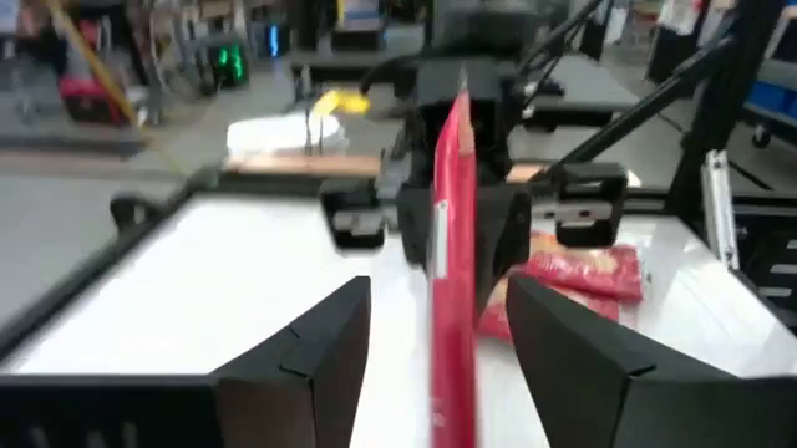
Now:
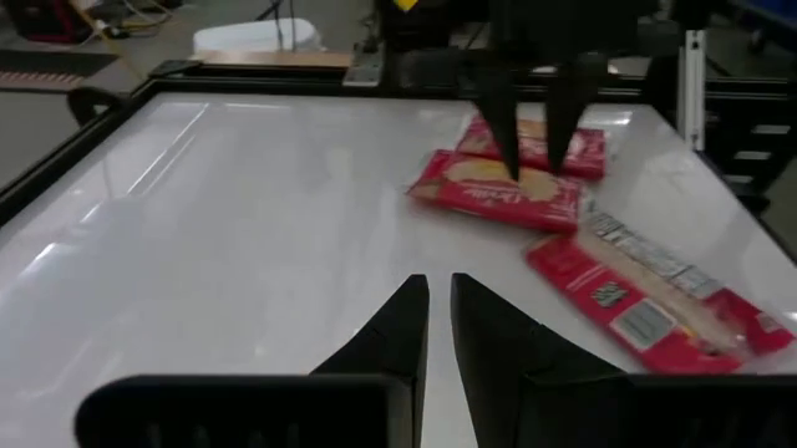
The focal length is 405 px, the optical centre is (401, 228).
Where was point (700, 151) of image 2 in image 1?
[736, 269]
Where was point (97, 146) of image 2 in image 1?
[132, 253]
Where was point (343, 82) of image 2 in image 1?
[372, 194]
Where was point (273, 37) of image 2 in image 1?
[302, 133]
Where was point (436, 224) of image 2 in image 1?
hidden
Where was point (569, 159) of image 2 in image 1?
[605, 280]
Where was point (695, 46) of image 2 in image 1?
[717, 166]
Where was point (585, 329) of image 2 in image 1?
out of view
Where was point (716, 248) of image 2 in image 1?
hidden
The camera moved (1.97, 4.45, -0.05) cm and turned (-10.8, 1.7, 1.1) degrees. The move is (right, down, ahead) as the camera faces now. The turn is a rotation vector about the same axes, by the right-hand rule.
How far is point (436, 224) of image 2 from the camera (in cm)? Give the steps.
In image 1: hidden, so can't triangulate
Depth ≈ 38.0 cm
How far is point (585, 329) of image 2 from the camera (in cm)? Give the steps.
In image 1: out of view, so can't triangulate
Depth ≈ 29.4 cm
